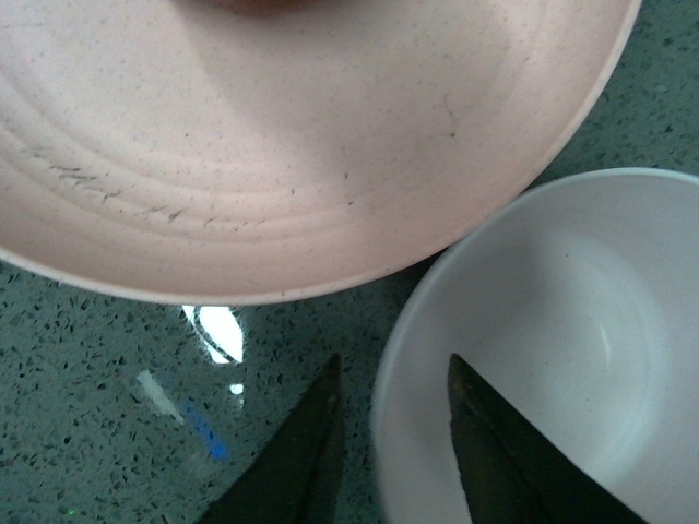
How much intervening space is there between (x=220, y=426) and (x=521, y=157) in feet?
0.38

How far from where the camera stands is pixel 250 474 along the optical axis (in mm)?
67

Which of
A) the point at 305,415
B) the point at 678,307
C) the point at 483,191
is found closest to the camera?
the point at 305,415

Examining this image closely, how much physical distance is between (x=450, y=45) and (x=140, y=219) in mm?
108

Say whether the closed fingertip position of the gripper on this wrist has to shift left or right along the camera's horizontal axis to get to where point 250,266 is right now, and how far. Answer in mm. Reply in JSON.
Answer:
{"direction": "left", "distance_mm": 34}

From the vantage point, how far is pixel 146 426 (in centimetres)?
13.1

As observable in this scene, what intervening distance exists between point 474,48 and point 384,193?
55 mm

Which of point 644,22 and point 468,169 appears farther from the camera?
point 644,22

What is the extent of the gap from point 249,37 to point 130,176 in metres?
0.06

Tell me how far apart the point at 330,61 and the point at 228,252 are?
67 mm

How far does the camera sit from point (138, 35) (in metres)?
0.13

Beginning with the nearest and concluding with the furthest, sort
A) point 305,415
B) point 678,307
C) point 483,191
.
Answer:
point 305,415 < point 483,191 < point 678,307

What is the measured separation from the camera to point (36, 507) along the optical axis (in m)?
0.13

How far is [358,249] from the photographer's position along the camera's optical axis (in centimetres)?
11.8

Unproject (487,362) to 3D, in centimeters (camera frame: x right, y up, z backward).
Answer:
(4.4, -3.1, -14.0)

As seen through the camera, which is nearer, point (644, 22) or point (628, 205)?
point (628, 205)

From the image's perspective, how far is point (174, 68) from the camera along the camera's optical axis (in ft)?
0.42

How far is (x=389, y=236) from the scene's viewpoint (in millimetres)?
119

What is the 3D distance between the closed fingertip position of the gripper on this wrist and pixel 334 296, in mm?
40

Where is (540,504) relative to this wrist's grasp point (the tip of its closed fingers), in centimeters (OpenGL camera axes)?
(2.2, -1.5, 3.2)

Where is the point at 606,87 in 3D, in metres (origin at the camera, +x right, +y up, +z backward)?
(0.087, 0.061, -0.145)

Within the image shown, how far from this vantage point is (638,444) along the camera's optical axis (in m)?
0.15

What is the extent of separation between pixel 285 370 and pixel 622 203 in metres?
0.11

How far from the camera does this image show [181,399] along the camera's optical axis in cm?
13.2

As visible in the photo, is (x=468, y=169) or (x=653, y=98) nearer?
(x=468, y=169)

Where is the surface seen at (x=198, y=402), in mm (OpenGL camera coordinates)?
(-47, -41, -133)

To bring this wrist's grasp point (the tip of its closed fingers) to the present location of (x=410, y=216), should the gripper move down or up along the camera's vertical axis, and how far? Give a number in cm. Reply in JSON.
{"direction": "up", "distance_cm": 3.7}
